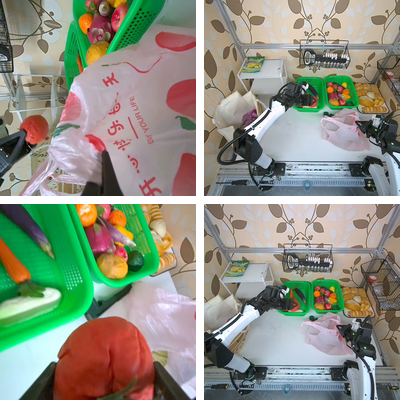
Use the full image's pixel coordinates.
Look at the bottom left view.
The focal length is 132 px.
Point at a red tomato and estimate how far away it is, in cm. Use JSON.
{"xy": [101, 360], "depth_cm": 6.9}
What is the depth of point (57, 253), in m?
0.334
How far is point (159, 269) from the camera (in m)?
0.553
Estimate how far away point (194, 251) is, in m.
0.600
